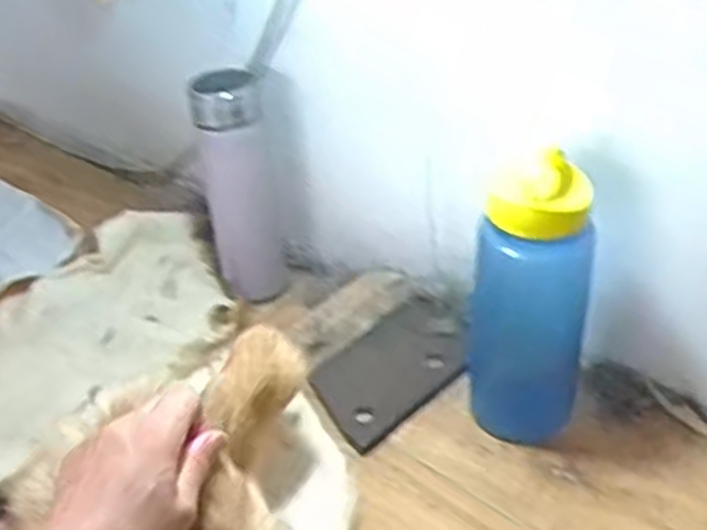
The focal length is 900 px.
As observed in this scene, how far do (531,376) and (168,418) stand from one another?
28.4 cm

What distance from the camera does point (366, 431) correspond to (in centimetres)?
69.9

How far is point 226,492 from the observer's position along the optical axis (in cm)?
53.5

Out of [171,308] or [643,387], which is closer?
[643,387]

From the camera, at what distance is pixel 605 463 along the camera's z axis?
2.200 ft

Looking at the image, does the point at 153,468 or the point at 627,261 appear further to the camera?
the point at 627,261

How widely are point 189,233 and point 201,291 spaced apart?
88 millimetres

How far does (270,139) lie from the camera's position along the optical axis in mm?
880

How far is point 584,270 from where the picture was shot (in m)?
0.625

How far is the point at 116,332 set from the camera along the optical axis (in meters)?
0.869

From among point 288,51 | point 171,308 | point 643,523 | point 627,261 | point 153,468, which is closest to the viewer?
point 153,468

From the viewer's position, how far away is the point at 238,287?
0.952 metres

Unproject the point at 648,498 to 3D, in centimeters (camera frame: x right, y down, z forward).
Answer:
(20.8, 16.5, 64.1)

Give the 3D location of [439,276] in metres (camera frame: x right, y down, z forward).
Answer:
(0.076, 0.010, 0.800)

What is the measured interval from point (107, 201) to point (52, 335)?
11.97 inches

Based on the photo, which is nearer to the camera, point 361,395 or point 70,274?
point 361,395

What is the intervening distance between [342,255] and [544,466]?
14.48 inches

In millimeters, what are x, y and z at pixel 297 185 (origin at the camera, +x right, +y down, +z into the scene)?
(-57, -82, 927)

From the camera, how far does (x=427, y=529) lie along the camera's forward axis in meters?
0.622

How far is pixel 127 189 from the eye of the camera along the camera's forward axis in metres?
1.163

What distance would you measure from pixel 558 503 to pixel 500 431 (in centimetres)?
7.2

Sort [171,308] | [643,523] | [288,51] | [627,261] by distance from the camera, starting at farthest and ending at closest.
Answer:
[171,308], [288,51], [627,261], [643,523]

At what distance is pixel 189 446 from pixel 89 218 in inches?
28.06
